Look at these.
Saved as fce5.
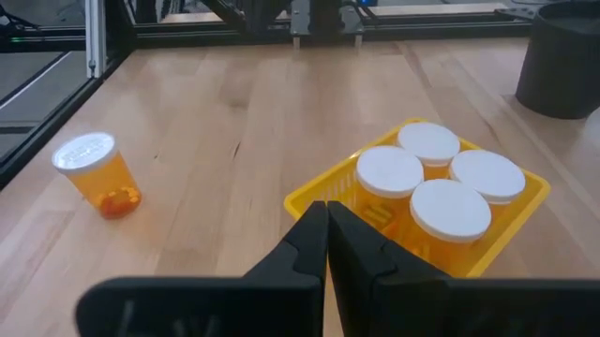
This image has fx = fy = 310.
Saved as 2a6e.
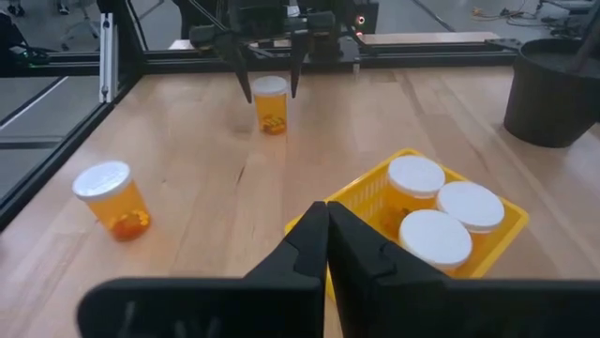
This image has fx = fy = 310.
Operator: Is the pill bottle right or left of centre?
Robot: Left
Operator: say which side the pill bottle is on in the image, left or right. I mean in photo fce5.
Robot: Left
